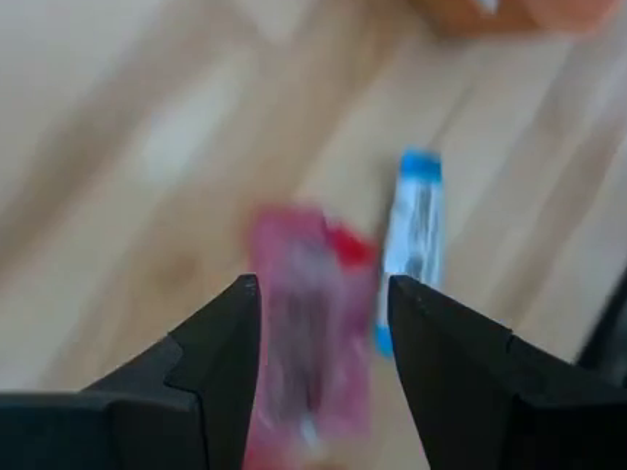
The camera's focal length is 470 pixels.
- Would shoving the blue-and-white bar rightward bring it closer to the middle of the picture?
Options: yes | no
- no
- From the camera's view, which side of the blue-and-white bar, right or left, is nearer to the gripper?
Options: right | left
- left
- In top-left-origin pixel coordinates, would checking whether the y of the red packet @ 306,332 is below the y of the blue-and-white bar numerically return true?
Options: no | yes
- no
